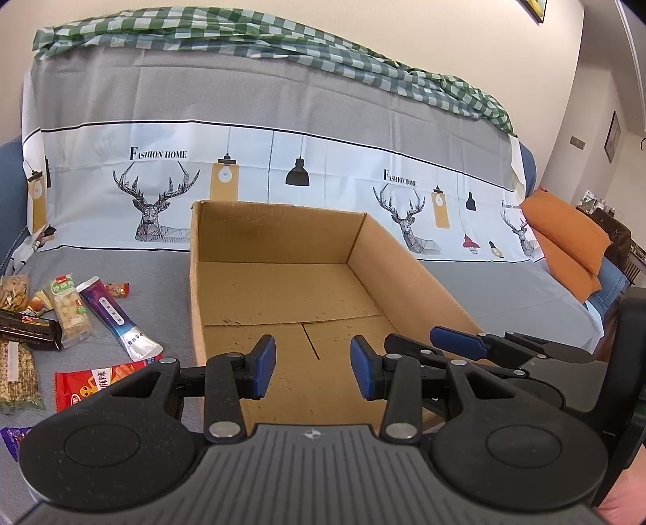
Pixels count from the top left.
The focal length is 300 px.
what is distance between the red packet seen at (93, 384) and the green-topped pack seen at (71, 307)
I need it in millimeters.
112 mm or so.
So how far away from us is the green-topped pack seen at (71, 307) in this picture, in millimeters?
It's 286 mm away.
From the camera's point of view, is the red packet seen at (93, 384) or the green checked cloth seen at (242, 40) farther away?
The green checked cloth lies farther out.
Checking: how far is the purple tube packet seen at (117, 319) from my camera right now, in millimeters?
I'd say 315 mm.
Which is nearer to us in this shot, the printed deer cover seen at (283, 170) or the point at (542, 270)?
The nearer one is the printed deer cover seen at (283, 170).
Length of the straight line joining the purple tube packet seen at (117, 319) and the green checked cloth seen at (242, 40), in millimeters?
It's about 588 mm.
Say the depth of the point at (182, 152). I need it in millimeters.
Looks like 542 mm.
